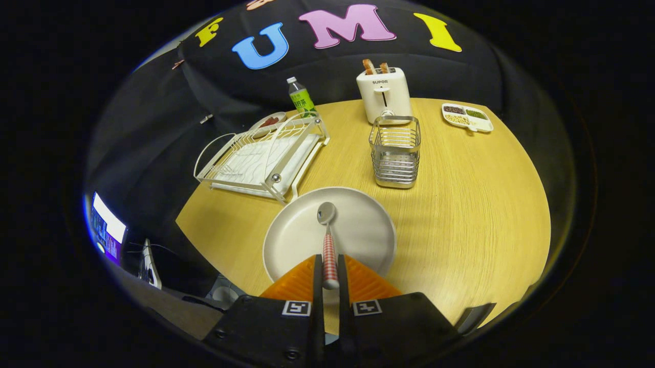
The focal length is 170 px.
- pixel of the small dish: [268, 121]
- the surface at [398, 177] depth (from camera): 25 centimetres
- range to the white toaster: 31 centimetres
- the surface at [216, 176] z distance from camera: 52 centimetres
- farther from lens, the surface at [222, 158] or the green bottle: the surface at [222, 158]
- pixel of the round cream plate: [358, 230]
